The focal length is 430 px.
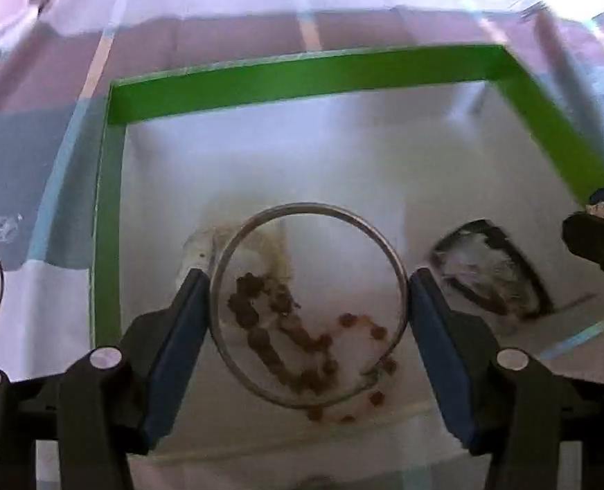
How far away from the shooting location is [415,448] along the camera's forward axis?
0.655 ft

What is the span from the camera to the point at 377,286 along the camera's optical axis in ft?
0.804

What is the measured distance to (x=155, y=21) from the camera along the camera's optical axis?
14.84 inches

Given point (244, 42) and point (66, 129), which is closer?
point (66, 129)

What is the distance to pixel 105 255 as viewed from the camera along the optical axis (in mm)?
182

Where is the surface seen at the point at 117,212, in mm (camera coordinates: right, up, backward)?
(-99, 15, -213)

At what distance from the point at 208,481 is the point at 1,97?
0.350 m

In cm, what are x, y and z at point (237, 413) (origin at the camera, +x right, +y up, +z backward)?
(-3.2, -8.8, -20.6)

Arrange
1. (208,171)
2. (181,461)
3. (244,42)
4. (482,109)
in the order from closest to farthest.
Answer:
(181,461) < (208,171) < (482,109) < (244,42)

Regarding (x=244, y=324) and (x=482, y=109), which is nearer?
(x=244, y=324)

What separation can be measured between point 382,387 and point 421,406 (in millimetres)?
24

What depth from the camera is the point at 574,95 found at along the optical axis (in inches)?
12.81

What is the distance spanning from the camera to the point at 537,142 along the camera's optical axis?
0.844 ft

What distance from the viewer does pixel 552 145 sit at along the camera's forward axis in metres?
0.244

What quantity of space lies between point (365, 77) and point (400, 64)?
0.083ft

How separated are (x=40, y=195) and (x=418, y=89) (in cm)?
28.4

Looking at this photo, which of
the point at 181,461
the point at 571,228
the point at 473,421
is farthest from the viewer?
the point at 181,461

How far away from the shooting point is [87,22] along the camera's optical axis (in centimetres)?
37.7

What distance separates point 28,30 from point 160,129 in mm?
243

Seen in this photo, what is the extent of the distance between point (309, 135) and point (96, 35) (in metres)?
0.265

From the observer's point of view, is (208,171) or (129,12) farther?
(129,12)

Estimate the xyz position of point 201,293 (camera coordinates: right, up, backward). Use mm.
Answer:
(-26, -13, -110)

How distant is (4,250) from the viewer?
0.790ft
